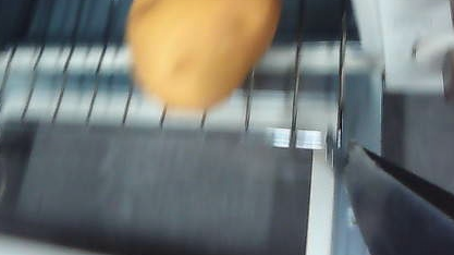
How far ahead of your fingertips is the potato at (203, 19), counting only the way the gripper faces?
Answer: About 0.072 m.
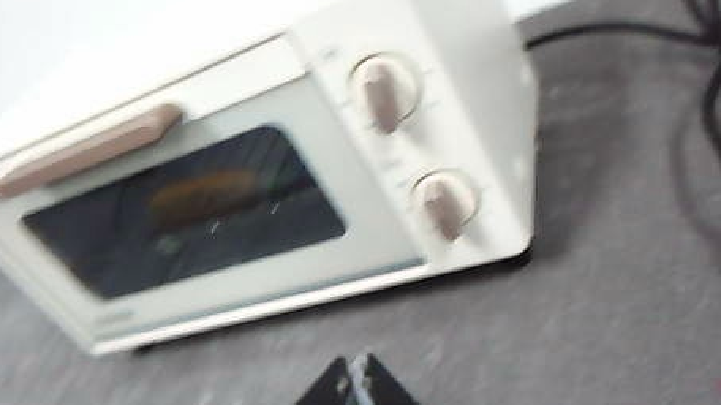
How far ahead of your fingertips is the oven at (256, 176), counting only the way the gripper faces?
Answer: About 0.285 m.
